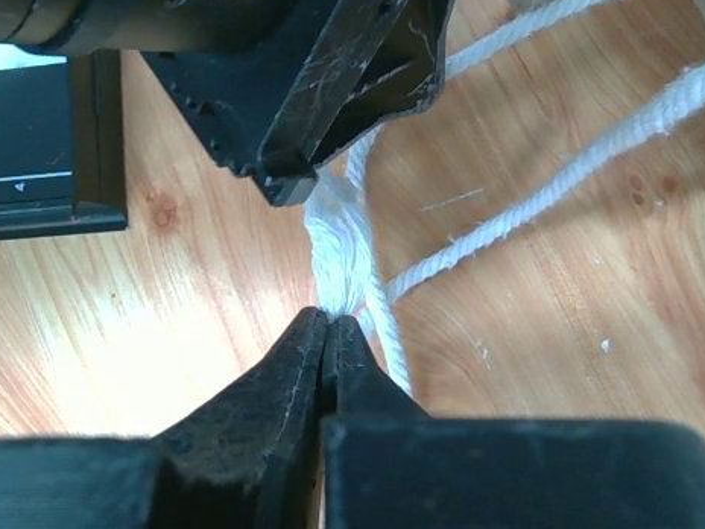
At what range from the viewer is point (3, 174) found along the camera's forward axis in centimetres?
20.7

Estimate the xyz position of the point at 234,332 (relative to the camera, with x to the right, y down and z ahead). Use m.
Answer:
(-0.042, 0.024, 0.235)

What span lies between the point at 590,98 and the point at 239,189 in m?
0.127

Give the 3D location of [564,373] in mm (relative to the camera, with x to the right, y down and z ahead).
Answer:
(72, 37, 221)

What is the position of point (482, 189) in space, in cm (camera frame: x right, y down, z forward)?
(4.5, -2.6, 22.5)

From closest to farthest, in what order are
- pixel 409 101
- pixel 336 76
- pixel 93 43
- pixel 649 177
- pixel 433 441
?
pixel 433 441, pixel 93 43, pixel 336 76, pixel 409 101, pixel 649 177

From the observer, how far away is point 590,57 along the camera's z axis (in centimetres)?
22.1

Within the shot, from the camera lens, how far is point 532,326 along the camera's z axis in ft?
0.729

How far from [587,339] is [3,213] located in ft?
0.641

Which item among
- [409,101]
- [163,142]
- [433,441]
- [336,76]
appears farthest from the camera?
[163,142]

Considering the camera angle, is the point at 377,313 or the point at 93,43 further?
the point at 377,313

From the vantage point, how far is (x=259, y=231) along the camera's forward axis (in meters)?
0.234

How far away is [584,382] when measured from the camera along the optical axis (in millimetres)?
220

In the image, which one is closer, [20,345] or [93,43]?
[93,43]

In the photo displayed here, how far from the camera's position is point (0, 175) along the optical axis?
207mm

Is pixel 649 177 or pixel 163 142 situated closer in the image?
pixel 649 177

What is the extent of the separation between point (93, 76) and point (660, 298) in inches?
8.10

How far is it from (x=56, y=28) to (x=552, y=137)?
6.76 inches

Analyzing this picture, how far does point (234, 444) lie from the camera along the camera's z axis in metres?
0.075

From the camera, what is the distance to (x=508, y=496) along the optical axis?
33mm

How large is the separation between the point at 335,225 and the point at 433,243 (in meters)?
0.077

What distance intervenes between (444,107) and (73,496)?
0.210m

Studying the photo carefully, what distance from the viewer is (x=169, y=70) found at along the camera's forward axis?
0.147 meters
